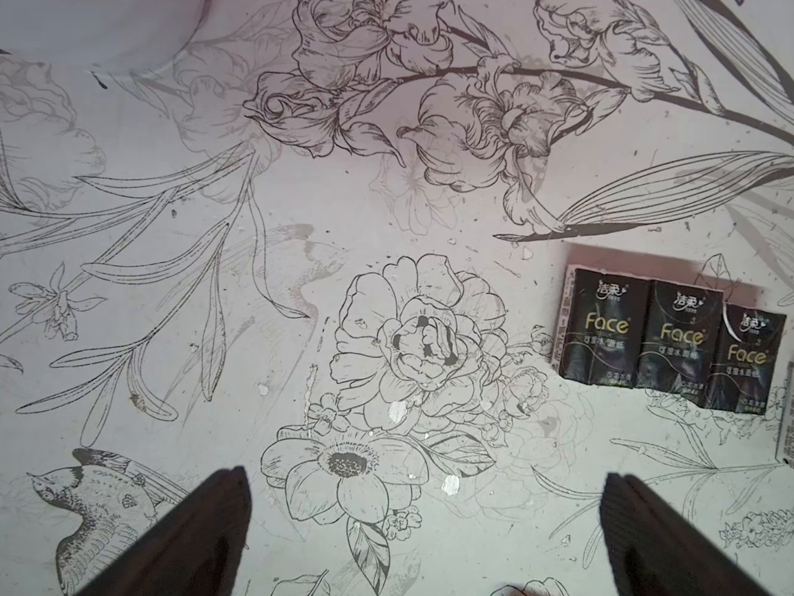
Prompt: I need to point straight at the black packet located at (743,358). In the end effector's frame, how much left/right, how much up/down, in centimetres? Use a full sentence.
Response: The sideways and vertical offset from the gripper's axis to the black packet located at (743,358) is 19.0 cm to the right and 7.1 cm down.

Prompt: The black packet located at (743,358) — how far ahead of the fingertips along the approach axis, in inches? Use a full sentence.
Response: Measured along the approach axis, the fingertips are short of the black packet located at (743,358) by 5.3 in.

